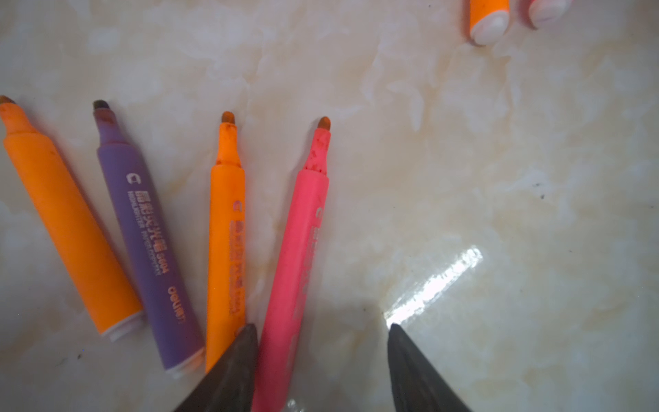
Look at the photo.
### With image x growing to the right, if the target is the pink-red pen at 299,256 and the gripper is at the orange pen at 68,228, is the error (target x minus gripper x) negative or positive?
Positive

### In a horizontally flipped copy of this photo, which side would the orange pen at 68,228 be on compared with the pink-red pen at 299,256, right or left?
Right

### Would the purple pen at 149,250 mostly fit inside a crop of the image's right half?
No

